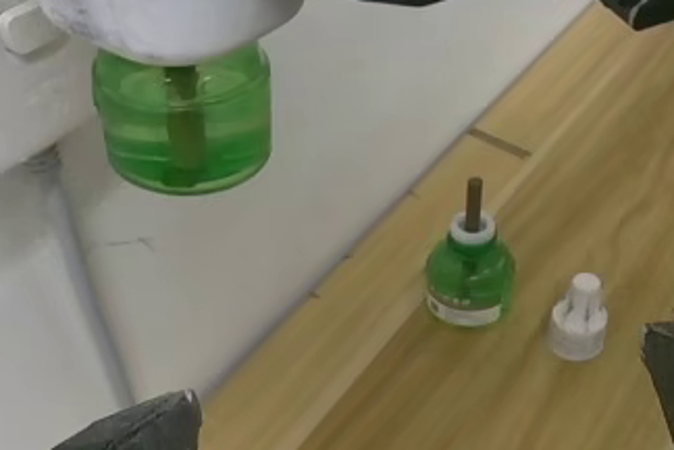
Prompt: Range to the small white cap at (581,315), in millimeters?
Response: Relative to the camera, the small white cap at (581,315) sits at a depth of 408 mm.

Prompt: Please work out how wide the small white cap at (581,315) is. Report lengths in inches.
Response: To fit around the small white cap at (581,315), the fingers should spread 1.1 in.

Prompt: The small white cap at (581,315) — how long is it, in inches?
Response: Judging from the image, the small white cap at (581,315) is about 1.7 in long.

